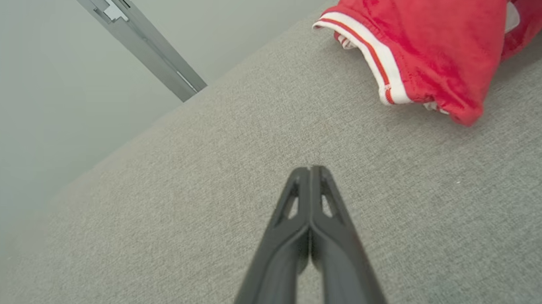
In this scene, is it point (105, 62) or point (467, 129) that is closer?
point (467, 129)

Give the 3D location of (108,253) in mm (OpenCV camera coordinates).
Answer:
(-146, 93, 306)

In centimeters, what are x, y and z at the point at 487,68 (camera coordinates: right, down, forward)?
(11.4, -4.4, 16.3)

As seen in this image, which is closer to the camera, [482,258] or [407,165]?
[482,258]

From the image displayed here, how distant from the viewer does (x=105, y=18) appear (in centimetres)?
64.8

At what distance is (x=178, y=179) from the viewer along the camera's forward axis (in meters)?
0.316

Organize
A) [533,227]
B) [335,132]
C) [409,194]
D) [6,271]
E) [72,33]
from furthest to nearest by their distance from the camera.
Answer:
[72,33], [6,271], [335,132], [409,194], [533,227]

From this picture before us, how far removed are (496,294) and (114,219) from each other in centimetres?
32.5

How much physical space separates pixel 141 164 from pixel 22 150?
561 mm

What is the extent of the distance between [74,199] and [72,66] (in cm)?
37.0

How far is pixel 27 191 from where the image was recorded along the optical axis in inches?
32.79

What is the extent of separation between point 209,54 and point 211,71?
40mm

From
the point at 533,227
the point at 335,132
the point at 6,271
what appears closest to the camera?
the point at 533,227

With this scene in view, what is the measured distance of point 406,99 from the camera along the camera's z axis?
19.1cm

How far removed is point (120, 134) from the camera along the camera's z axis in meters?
0.792

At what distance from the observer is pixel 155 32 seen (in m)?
0.685

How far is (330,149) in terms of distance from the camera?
0.232 m

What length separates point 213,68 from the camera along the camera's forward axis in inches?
29.70

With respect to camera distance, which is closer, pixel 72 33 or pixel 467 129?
pixel 467 129

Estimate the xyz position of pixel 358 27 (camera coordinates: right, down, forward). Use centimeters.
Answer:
(6.8, -9.6, 24.7)

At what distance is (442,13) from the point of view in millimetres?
183

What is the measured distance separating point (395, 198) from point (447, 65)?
0.272 ft

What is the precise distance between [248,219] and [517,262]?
0.160m
